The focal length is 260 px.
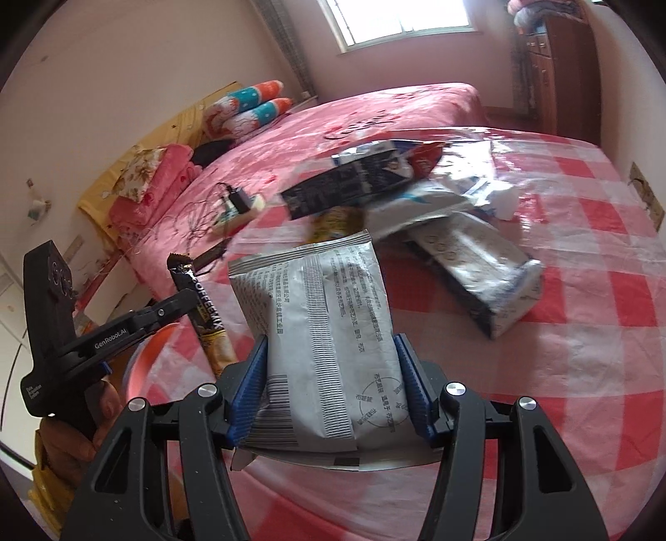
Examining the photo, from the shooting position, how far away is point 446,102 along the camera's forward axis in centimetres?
81.5

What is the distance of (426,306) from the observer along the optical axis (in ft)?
0.626

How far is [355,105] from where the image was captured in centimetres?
126.8

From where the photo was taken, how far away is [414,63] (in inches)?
68.64

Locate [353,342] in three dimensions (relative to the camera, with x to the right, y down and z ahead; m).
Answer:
(0.007, 0.028, 0.106)

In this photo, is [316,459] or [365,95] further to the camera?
[365,95]

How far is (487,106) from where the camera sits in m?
1.690

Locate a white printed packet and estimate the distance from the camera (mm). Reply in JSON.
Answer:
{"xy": [321, 329], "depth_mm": 111}

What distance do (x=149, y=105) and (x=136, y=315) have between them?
95.64 inches

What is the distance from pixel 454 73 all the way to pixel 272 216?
2.475 m

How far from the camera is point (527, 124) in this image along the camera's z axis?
4.661ft

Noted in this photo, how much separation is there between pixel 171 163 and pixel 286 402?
5.895 ft

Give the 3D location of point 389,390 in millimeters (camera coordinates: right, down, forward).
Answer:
(21, 45, 91)

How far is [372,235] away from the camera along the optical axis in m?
0.203

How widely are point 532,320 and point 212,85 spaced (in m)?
2.837

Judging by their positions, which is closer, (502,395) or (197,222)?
(502,395)

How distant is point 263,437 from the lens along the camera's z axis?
0.084 m

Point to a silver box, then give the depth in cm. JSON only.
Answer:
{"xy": [479, 266], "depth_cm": 16.0}

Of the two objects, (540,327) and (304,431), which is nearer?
(304,431)
